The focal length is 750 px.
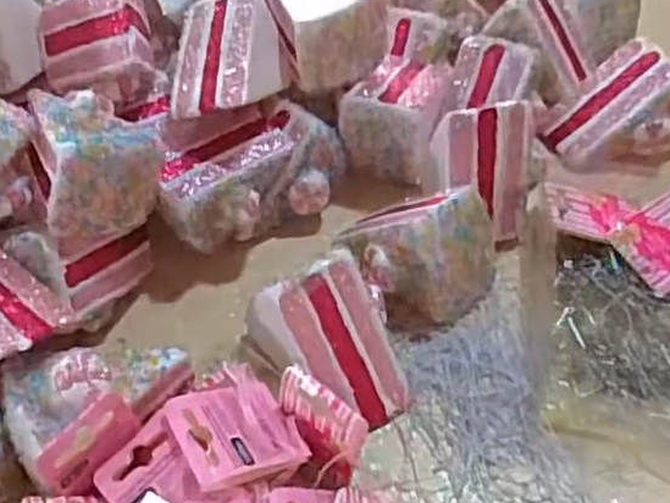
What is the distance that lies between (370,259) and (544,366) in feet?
0.35

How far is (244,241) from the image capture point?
18.15 inches

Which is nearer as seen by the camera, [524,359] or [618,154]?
[524,359]

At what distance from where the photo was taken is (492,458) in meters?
0.38

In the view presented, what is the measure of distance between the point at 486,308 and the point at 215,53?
0.694ft

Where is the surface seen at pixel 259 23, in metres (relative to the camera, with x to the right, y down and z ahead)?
(-0.044, -0.132, 0.430)

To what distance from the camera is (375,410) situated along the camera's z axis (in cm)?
38.2

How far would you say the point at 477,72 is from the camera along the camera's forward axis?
50.8 cm

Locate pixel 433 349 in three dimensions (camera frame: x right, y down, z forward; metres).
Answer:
(0.052, 0.053, 0.415)

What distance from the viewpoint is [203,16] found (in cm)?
44.2

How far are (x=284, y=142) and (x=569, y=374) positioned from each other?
7.95 inches

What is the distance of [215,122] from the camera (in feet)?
1.44

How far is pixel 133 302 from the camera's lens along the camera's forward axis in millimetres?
431

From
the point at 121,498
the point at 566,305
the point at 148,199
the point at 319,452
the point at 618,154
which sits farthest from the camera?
the point at 618,154

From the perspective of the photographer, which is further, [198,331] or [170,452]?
[198,331]

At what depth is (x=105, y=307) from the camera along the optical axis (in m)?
0.41

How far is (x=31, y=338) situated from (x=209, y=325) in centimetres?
11.2

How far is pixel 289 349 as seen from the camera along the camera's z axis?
1.193 feet

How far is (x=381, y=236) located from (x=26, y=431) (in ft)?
0.69

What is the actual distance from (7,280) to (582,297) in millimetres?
308

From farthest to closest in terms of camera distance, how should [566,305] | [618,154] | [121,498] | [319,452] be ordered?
[618,154] → [566,305] → [319,452] → [121,498]

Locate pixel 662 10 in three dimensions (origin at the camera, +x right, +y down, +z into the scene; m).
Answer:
(0.262, -0.196, 0.641)

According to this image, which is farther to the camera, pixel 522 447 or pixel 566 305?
pixel 566 305
